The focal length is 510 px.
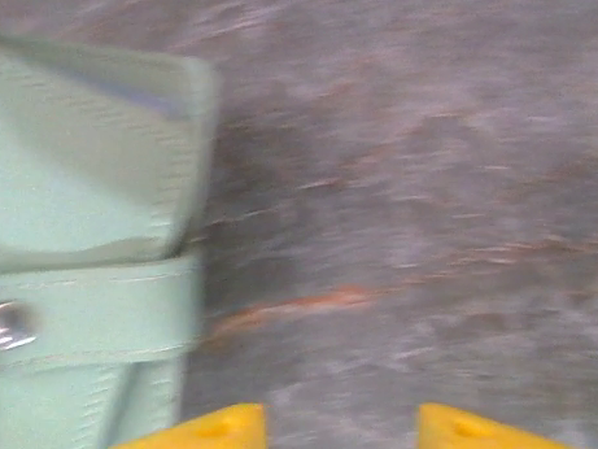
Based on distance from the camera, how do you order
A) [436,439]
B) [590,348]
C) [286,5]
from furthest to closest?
[286,5] → [590,348] → [436,439]

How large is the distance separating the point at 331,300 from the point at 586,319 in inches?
2.55

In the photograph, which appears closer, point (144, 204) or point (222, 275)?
point (144, 204)

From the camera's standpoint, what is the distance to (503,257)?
0.118 meters

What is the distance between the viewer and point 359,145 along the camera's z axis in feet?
0.444

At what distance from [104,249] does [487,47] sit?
9.9cm

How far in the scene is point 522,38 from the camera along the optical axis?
11.4 centimetres

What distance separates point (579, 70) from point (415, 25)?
1.61 inches

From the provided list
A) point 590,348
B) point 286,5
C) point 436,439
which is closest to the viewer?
point 436,439

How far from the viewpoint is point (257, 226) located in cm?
15.3

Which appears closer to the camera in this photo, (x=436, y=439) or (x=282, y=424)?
(x=436, y=439)

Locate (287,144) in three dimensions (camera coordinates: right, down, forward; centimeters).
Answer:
(-0.3, -2.3, 14.7)

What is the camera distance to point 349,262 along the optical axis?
0.454ft

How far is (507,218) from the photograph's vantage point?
0.117m

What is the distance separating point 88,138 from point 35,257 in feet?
0.092

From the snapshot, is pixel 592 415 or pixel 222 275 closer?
pixel 592 415

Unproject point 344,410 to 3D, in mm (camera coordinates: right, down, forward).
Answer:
(13, 52, 141)

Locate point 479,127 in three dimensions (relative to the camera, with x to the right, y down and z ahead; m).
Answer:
(0.044, -0.023, 0.120)

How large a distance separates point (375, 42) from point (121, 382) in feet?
0.342

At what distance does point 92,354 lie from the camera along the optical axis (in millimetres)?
112

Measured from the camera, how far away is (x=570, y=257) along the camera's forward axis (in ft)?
0.364

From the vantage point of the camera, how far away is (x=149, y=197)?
113 millimetres
